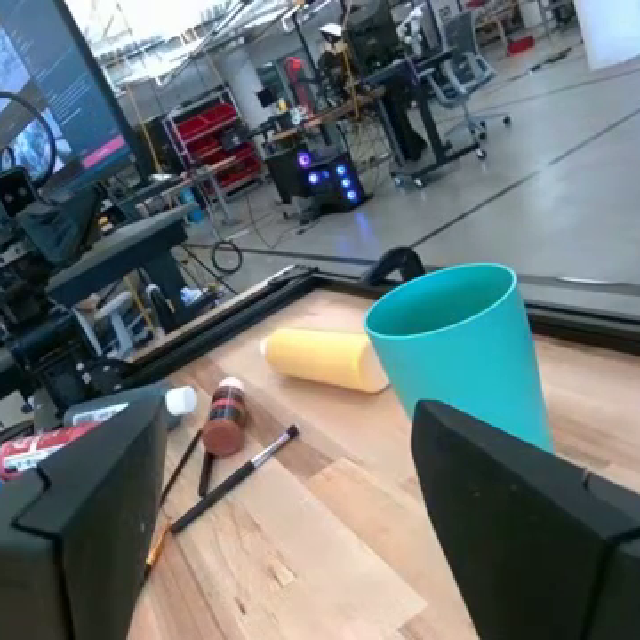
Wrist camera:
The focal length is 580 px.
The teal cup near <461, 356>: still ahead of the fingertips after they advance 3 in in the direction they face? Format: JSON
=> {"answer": true}
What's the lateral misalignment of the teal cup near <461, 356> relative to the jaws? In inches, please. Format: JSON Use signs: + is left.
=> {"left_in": -3.6}
